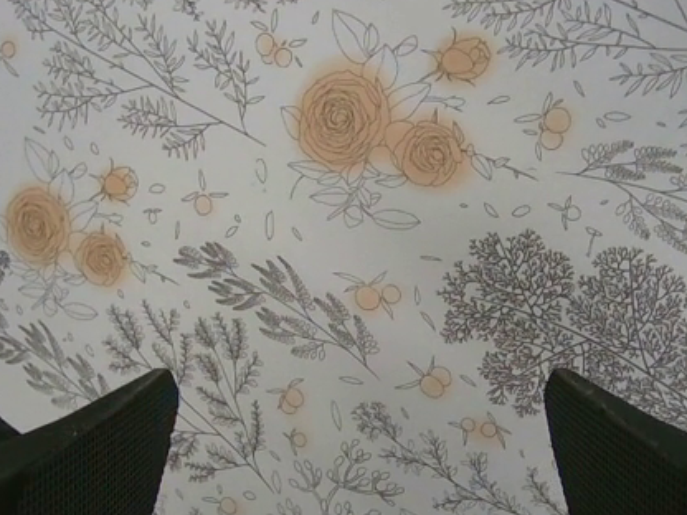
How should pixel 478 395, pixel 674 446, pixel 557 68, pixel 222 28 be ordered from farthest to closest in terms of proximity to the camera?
pixel 222 28
pixel 478 395
pixel 557 68
pixel 674 446

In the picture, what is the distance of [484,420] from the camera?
0.896 ft

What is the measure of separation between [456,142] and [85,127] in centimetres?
18.2

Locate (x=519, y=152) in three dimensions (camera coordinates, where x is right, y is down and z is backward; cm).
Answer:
(7.1, -4.2, -26.0)

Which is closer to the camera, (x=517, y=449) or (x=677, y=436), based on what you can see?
(x=677, y=436)

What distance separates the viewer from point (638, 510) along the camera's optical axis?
95mm

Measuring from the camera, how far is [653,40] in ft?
0.793

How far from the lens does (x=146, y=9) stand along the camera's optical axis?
30.8cm

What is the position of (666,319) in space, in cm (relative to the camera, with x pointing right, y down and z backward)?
(12.6, 2.4, -24.7)

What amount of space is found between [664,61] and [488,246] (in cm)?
9.5

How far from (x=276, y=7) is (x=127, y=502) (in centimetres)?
22.9

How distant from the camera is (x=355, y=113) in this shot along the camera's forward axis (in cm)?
28.0

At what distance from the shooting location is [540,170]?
10.16 inches

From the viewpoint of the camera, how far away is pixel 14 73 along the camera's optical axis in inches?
13.16

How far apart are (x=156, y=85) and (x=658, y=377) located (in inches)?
10.01

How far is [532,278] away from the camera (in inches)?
10.32

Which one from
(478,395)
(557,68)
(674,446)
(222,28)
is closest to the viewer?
(674,446)

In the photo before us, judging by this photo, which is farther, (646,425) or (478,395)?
(478,395)

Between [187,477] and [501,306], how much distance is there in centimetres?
18.0

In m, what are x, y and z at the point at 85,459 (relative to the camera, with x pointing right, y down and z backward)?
(-0.040, 0.032, -0.100)

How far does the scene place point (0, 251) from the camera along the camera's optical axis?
0.347m

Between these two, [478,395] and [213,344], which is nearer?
[478,395]

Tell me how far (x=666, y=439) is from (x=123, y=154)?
11.09 inches
